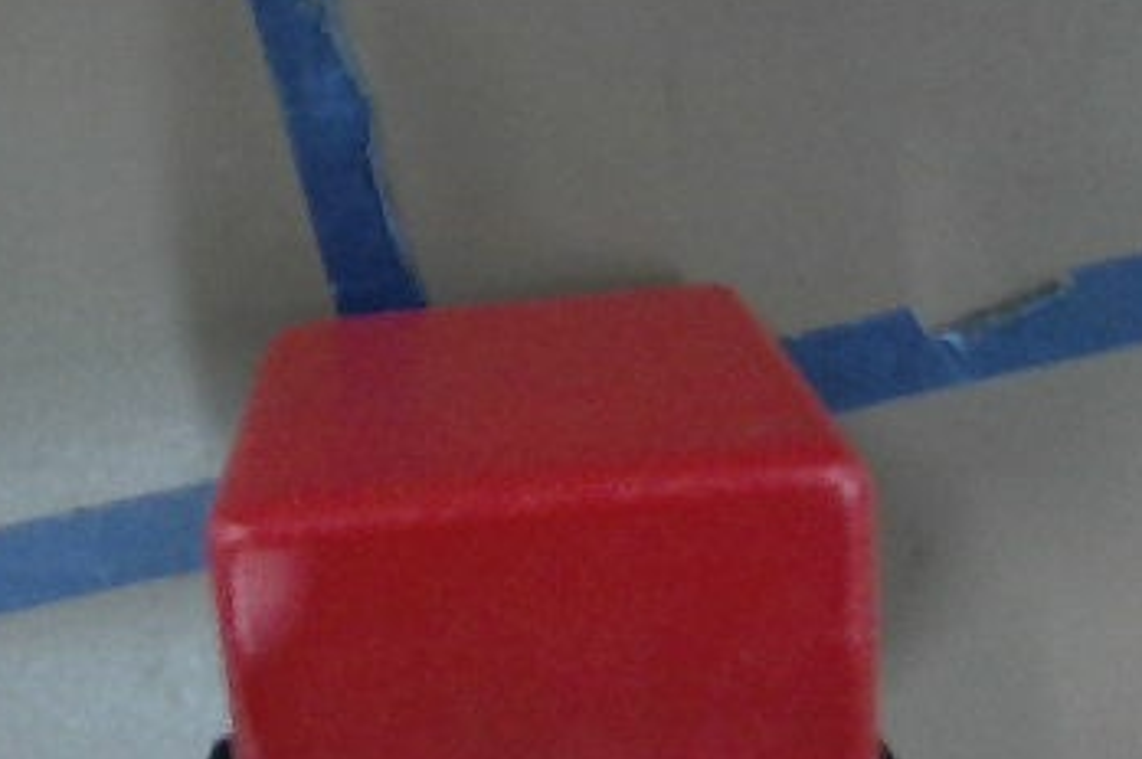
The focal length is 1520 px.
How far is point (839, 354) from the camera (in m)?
0.163
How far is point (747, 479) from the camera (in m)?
0.114
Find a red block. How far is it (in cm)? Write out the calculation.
Pixel: (544, 554)
Opposite edges: (233, 691), (872, 643)
Span in pixels = √((872 - 233)² + (691 - 643)²) = 641 px
Physical span ≈ 4.9 cm
Distance = focal length · physical span / span in pixels = 1520 · 4.9 / 641 = 11.6 cm
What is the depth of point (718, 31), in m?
0.155
